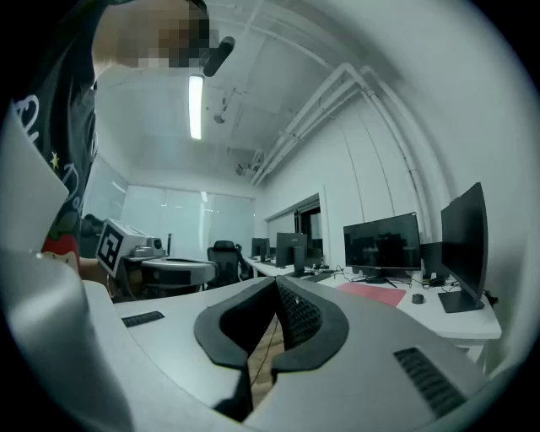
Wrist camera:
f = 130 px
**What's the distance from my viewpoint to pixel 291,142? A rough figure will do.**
201cm

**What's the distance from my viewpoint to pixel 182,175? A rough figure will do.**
286cm

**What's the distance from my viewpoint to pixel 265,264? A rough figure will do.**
193cm

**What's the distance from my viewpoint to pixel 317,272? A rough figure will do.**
123cm

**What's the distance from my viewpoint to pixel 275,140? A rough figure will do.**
279cm

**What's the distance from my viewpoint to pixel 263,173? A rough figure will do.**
315cm

